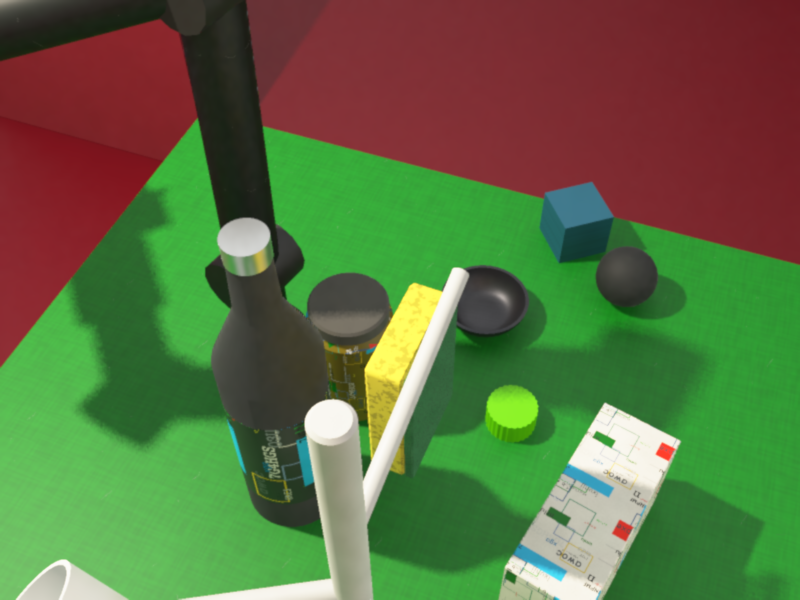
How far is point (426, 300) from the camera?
0.535 m

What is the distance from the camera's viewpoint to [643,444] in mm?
674

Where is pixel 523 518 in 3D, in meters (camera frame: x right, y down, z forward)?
(0.099, 0.176, 0.745)

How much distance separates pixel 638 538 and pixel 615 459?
106mm

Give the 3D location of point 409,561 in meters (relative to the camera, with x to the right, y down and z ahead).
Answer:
(0.007, 0.204, 0.724)

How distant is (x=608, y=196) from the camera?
2096mm

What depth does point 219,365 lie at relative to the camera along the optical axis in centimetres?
60.3

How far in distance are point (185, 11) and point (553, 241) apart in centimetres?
48.5

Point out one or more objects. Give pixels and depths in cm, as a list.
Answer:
- bottle (268, 378): 59.0 cm
- cube (575, 222): 88.0 cm

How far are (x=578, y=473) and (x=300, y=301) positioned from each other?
34.0 cm

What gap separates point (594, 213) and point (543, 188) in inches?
49.07

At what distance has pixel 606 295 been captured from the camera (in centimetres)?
85.7

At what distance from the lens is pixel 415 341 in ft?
1.697

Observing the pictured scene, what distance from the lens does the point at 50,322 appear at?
874 mm

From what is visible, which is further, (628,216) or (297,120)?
(297,120)

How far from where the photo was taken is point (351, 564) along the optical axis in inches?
17.78

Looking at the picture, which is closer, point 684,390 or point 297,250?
point 297,250

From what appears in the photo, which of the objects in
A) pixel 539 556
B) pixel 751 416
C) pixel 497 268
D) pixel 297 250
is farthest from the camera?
pixel 497 268
